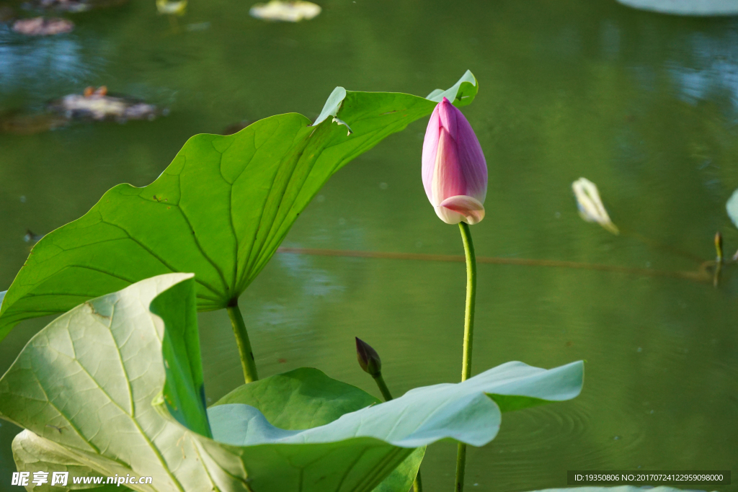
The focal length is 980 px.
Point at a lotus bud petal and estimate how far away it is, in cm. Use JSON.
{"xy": [453, 166], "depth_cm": 73.1}
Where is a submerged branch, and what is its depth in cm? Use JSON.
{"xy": [527, 262], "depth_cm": 117.9}
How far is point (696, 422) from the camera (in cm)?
97.4
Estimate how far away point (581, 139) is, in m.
1.431
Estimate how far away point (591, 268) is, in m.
1.170
